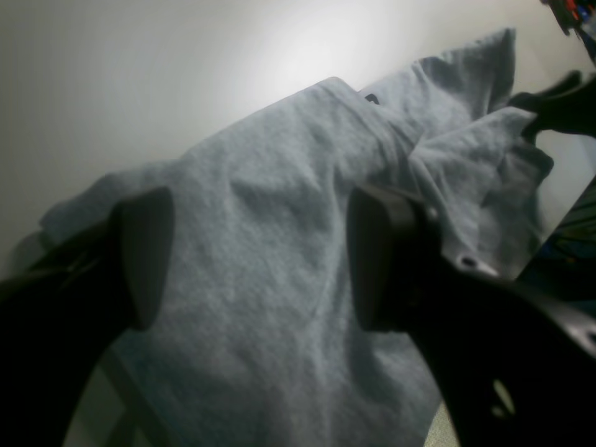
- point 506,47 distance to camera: 40.3 centimeters
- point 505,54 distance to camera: 40.4 centimeters
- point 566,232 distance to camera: 87.0 centimeters
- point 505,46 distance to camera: 40.3 centimeters
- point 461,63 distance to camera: 38.6 centimeters
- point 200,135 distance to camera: 23.6 centimeters
